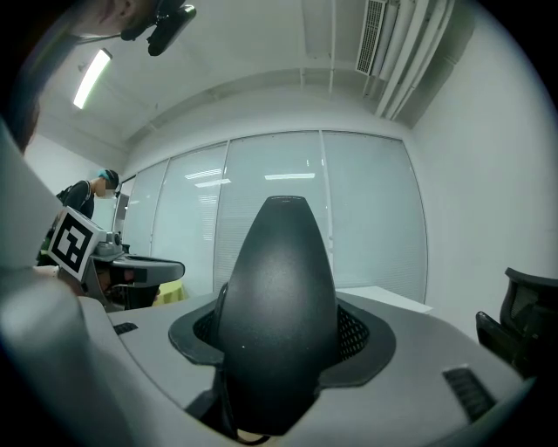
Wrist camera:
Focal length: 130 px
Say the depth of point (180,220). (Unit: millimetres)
The camera is 1223 mm from point (180,220).
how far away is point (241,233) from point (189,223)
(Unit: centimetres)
It comes to 60.9 cm.
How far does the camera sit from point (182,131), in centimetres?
I'd estimate 151.7 cm.
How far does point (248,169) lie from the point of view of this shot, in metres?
The depth is 1.221 m.
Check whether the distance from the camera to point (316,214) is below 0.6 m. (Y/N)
N
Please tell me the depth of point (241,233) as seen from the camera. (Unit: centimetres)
About 110.8 cm.
